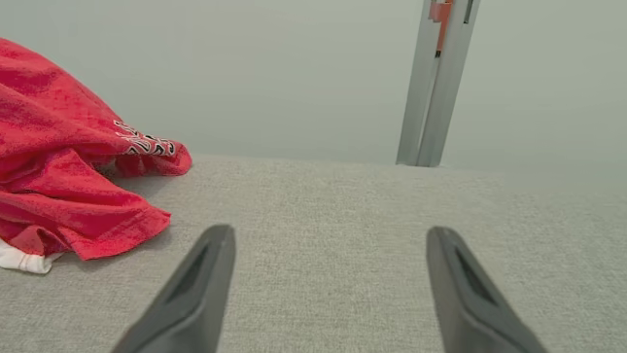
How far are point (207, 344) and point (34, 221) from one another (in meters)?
0.258

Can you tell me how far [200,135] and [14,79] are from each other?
45.1 centimetres

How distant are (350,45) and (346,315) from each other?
1.694 feet

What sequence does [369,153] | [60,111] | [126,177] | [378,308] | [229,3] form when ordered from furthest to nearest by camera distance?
[369,153] → [229,3] → [126,177] → [60,111] → [378,308]

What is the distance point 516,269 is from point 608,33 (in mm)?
571

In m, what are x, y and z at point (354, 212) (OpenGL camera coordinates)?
(0.033, -0.028, -0.372)

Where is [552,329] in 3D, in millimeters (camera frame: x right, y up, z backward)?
(140, -89, -267)

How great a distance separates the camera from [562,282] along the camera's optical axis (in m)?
0.307

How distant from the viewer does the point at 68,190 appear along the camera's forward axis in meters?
0.294

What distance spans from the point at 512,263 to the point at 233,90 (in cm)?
51.5

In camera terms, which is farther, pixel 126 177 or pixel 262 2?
pixel 262 2

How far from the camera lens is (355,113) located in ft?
2.464

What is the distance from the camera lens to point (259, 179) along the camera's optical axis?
16.56 inches

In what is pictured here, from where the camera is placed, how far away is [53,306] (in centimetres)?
26.1

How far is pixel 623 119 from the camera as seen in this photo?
2.536 ft

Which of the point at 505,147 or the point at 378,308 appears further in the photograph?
the point at 505,147

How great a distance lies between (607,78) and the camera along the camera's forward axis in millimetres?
743

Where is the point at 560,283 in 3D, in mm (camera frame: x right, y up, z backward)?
(164, -70, -305)

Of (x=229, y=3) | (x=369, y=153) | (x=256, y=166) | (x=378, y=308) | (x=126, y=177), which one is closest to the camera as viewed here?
(x=378, y=308)

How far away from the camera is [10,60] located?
313mm

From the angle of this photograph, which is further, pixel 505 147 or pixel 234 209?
pixel 505 147

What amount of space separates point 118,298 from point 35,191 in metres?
0.089

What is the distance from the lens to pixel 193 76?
715mm
